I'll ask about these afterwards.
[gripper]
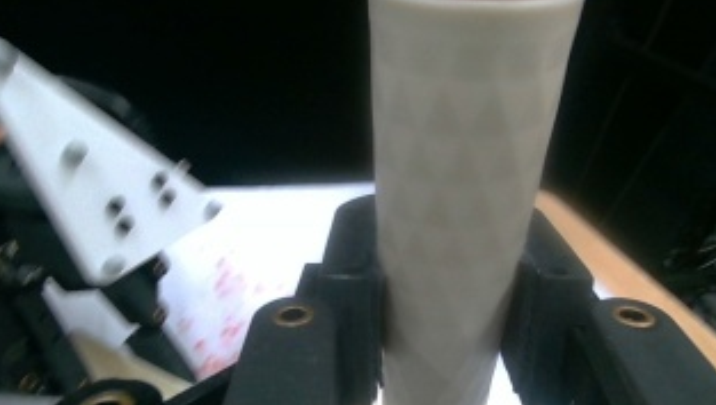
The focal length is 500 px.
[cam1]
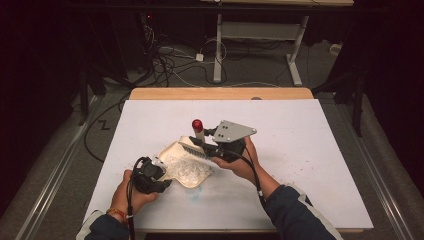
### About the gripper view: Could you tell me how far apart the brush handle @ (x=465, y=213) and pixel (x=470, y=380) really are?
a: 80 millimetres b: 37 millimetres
b: 37 millimetres

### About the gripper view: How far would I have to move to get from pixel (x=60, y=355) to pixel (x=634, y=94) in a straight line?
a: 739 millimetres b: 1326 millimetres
b: 1326 millimetres

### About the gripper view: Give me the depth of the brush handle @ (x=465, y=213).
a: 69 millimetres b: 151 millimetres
a: 69 millimetres

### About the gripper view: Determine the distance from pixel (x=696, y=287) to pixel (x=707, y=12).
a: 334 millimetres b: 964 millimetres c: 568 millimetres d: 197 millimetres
b: 964 millimetres

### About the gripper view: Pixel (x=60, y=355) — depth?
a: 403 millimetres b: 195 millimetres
b: 195 millimetres

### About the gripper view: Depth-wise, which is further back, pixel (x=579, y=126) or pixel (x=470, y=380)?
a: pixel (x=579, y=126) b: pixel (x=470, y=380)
a: pixel (x=579, y=126)

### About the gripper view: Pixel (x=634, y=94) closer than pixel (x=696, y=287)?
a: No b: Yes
b: Yes

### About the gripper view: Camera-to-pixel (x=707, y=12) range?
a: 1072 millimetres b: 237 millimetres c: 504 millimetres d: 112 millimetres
a: 1072 millimetres

